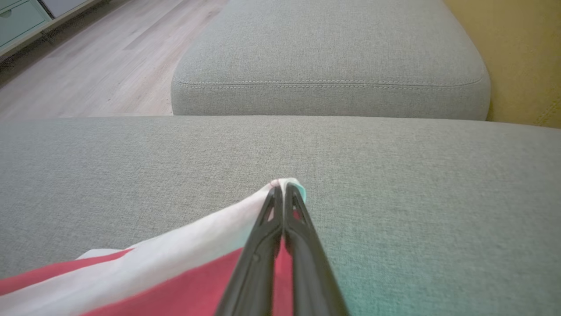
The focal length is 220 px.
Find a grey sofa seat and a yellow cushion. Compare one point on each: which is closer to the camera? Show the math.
Grey sofa seat: at (289, 57), depth: about 34.2 cm
Yellow cushion: at (513, 26), depth: about 28.9 cm
Comparison: 28.9 < 34.2
Closer to the camera: yellow cushion
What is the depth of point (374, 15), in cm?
37.2
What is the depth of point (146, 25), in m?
1.565
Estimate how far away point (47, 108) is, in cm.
107.3
